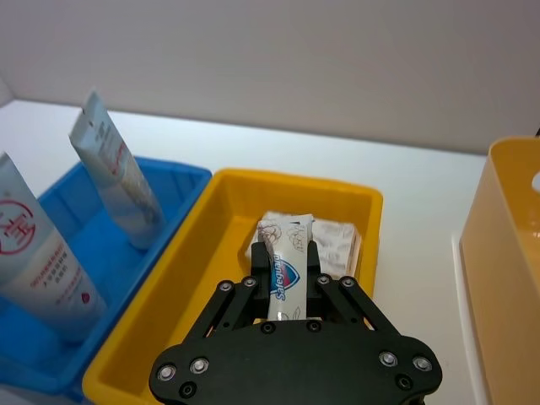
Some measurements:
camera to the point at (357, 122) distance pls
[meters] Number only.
0.495

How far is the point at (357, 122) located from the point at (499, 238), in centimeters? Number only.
29.3

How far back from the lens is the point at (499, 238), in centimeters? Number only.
24.4

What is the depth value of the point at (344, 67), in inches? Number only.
17.4

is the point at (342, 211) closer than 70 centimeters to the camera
Yes

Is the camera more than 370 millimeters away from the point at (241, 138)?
Yes

